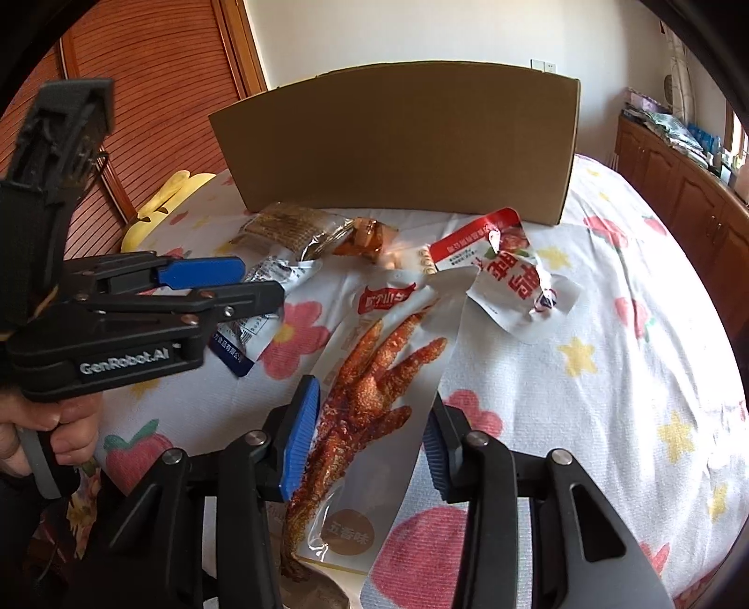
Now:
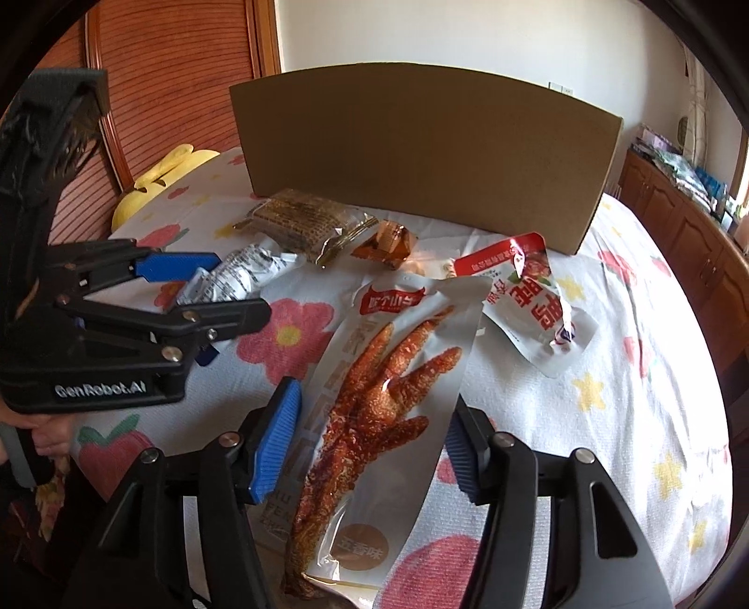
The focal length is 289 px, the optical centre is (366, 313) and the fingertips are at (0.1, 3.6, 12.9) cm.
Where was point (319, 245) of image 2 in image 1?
[299, 252]
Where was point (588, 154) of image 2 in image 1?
[553, 122]
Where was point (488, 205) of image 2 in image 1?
[463, 189]
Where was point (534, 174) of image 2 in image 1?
[502, 152]
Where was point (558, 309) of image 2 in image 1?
[535, 278]
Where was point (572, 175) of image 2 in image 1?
[541, 146]
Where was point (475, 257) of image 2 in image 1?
[450, 240]
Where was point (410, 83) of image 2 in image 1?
[382, 83]
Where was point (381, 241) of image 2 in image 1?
[357, 237]
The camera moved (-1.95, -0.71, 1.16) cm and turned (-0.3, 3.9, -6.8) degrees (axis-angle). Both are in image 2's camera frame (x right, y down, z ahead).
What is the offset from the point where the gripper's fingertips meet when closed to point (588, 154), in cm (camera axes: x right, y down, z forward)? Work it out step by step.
In image 1: (553, 122)
Lens distortion: too large to triangulate
Depth ≈ 12.2 cm
Right of the camera ≈ 14.2 cm
Down from the camera ≈ -10.2 cm
Offset = (right, down, depth) - fingertips = (14.2, -10.2, 12.2) - (0.1, 3.6, 12.9) = (14.1, -13.8, -0.7) cm
Between the fingers? no
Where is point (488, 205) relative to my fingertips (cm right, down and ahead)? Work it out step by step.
In image 1: (463, 189)
Lens distortion: too large to triangulate
Depth ≈ 18.6 cm
Right of the camera ≈ 8.9 cm
Down from the camera ≈ -7.8 cm
Offset = (right, down, depth) - fingertips = (8.9, -7.8, 18.6) - (0.1, 3.6, 12.9) = (8.8, -11.4, 5.7) cm
Between the fingers? no
